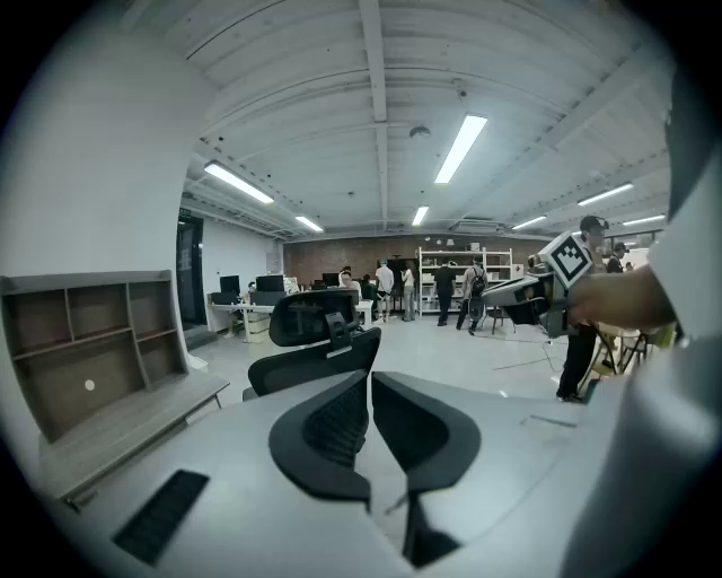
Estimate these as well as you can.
From the lens, the chair seen at (318, 340) is about 2ft away.
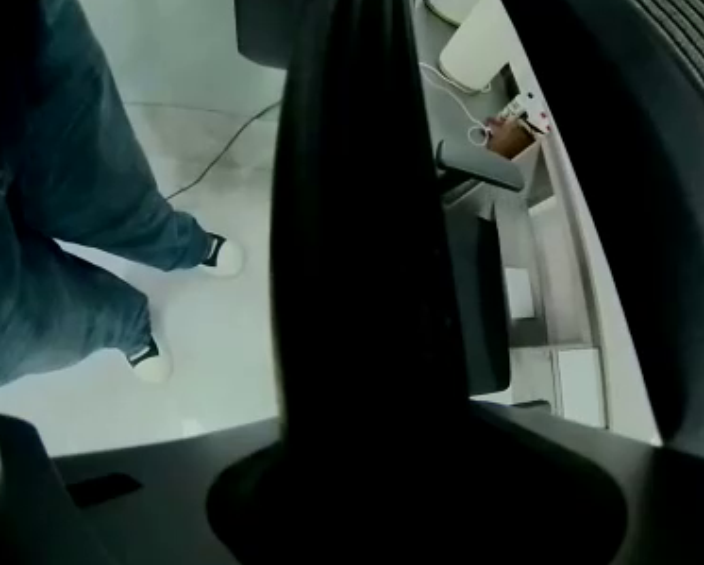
From the lens, the point at (263, 106) is about 3ft away.
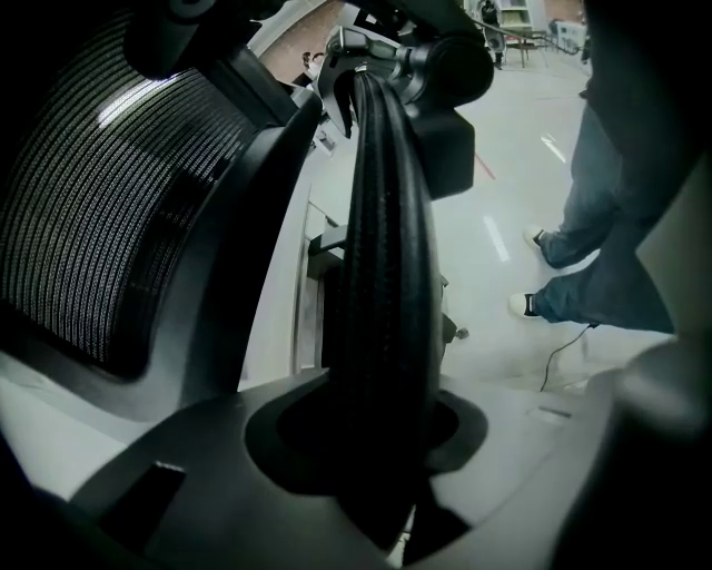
From the lens, the point at (484, 153) is about 3ft away.
